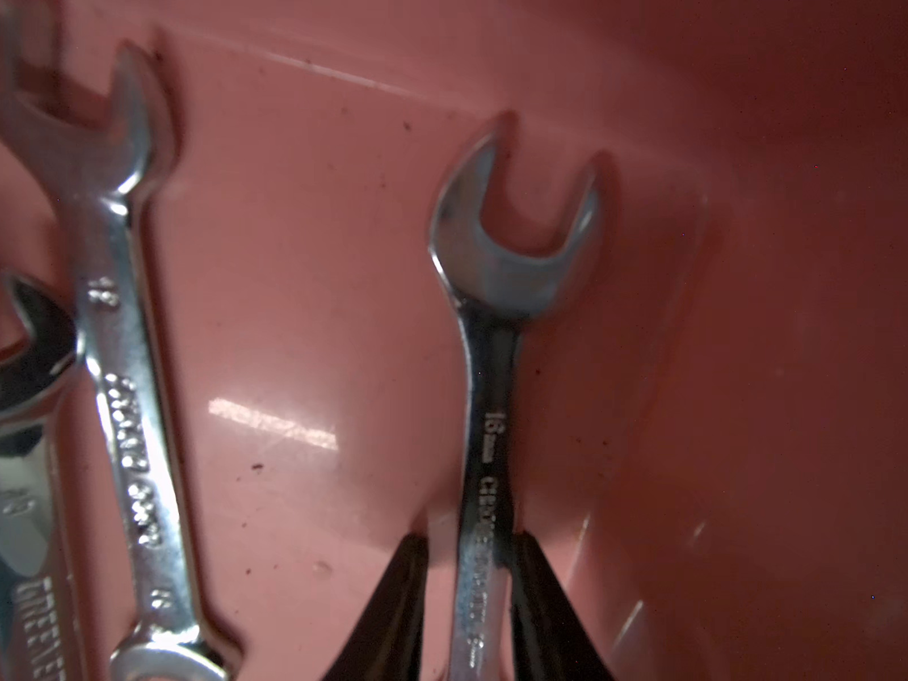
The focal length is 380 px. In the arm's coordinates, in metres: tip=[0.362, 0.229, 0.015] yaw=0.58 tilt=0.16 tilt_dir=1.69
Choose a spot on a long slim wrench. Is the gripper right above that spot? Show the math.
Long slim wrench: at (100, 171)
Where the gripper would land: (458, 554)
Error right in the image ≈ -0.061 m
Error up in the image ≈ 0.083 m
Image right, in the arm's axes = (cos(yaw), sin(yaw)) = (cos(0.58), sin(0.58)) = (0.836, 0.548)
Image up, in the arm's axes = (-sin(yaw), cos(yaw)) = (-0.548, 0.836)
Move = error right · image right + error up · image up = -0.061 · (0.836, 0.548) + 0.083 · (-0.548, 0.836) = (-0.096, 0.036) m
New position = tip + move = (0.362, 0.229) + (-0.096, 0.036) = (0.266, 0.265) m
Distance to move = √((-0.096)² + 0.036²) = 0.103 m
Lined up (within 0.02 m)? 0.103 ≥ 0.02, so no
